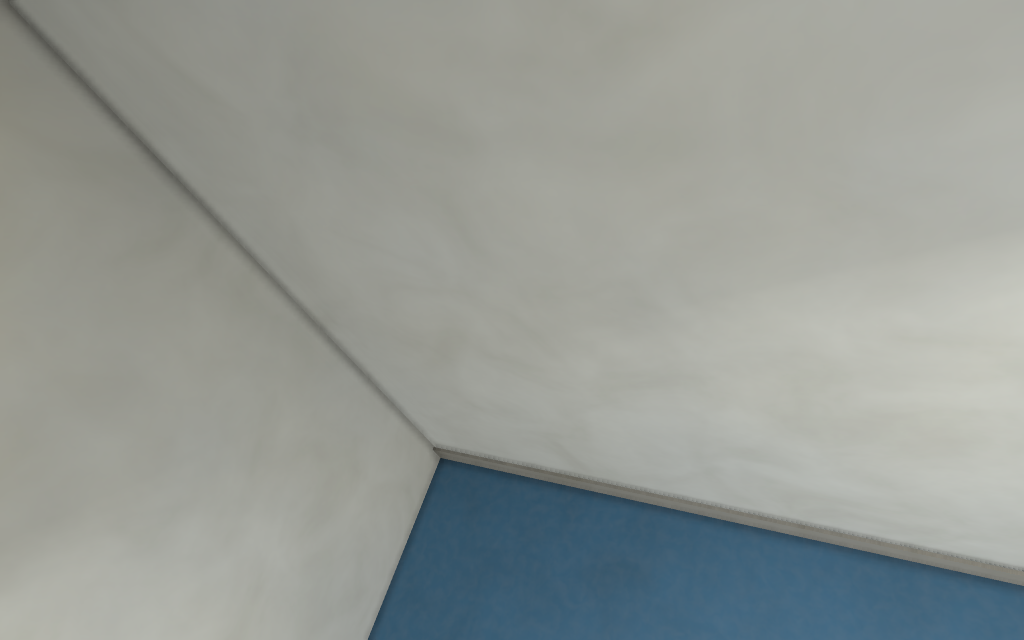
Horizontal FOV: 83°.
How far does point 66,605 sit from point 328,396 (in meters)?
0.949

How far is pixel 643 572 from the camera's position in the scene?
235.0 centimetres

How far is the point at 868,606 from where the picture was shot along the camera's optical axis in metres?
2.064

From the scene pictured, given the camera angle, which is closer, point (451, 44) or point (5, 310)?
point (451, 44)

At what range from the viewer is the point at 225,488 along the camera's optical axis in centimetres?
179.4

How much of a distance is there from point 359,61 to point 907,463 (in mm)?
1692

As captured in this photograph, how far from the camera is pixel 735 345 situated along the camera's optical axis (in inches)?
54.78

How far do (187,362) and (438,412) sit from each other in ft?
3.439

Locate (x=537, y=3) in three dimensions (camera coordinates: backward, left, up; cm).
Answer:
(-85.0, -3.7, 46.2)

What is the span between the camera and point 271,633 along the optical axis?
6.619ft

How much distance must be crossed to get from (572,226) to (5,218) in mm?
1202

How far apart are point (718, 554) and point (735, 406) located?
98.4 cm

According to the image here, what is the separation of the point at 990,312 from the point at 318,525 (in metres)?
2.105

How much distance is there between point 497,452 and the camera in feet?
8.686

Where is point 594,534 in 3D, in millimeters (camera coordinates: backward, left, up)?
(-2496, -354, -920)

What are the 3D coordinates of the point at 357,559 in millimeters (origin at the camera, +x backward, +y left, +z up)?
(-2412, 641, -993)

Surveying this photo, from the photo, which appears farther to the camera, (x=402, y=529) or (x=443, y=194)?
(x=402, y=529)

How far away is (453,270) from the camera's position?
151.1 centimetres

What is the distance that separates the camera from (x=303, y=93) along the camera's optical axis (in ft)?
3.784

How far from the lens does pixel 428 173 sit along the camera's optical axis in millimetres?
1232

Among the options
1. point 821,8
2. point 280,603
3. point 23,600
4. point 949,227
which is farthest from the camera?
point 280,603

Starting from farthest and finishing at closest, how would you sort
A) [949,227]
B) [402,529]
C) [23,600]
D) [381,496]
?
[402,529]
[381,496]
[23,600]
[949,227]

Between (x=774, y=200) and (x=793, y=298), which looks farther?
(x=793, y=298)
